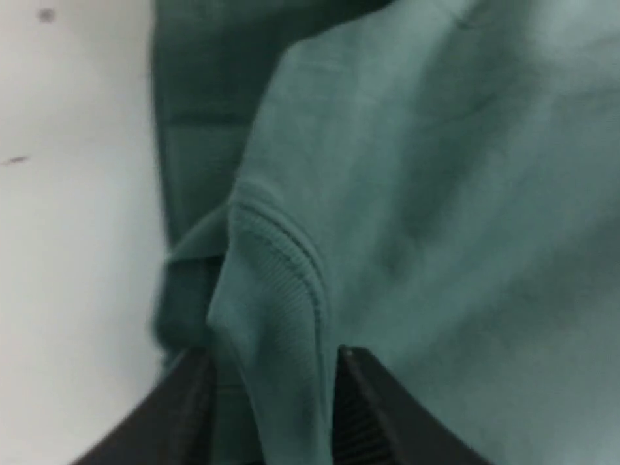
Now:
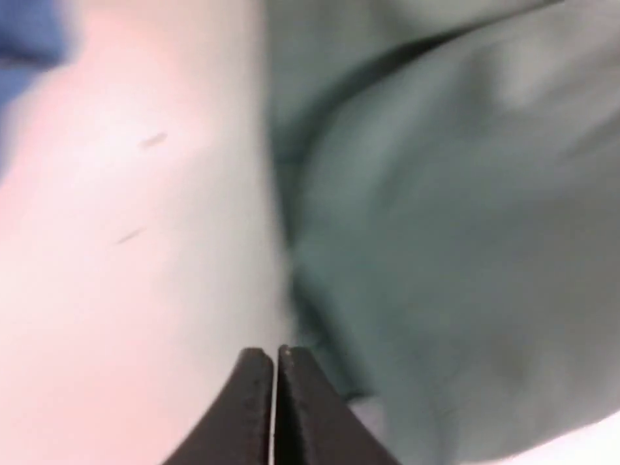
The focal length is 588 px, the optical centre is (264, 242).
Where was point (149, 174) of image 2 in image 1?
[33, 91]
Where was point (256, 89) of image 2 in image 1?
out of view
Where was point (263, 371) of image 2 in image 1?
on the gripper
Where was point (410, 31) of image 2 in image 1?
out of view
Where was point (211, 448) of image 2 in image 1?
on the gripper
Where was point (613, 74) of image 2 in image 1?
out of view
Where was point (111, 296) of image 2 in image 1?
out of view
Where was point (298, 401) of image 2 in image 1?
on the gripper
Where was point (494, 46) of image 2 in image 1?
out of view
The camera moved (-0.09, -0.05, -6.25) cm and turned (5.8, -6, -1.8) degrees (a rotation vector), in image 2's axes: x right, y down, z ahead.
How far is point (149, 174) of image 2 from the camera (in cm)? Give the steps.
Match in image 1: (33, 91)
Lens distortion: small
With the camera's turn undone = (33, 91) rotated by (-5.8, 6, 1.8) degrees = (109, 151)
Parallax in x = 109 - 149 = -40 px
Pixels from centre = 109 - 264 = -155 px
Depth = (focal length × move right - pixels from centre × move ahead) / parallax = (588 × (-0.09) - (-155) × (-6.25)) / (-40) = (-52.92 - 968.75) / (-40) = -1021.67 / (-40) = 25.5 cm
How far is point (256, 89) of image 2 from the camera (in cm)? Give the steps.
Match in image 1: out of view, so can't triangulate
Depth ≈ 26.9 cm
